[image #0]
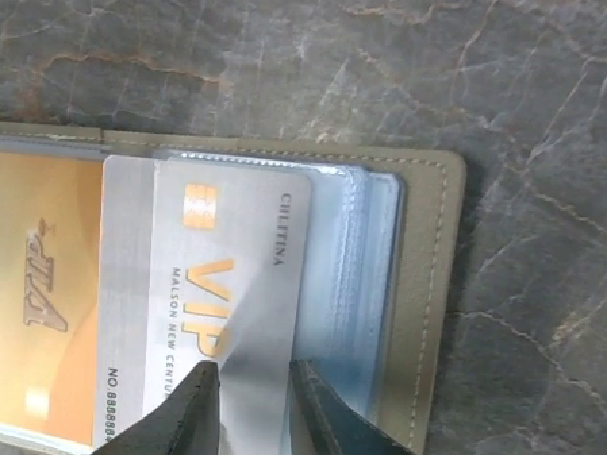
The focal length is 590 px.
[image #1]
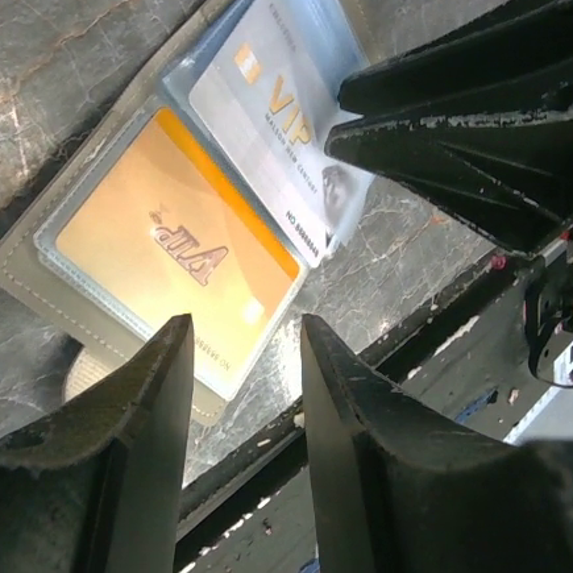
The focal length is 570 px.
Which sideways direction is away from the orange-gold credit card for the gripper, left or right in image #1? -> right
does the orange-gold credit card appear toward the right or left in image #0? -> left
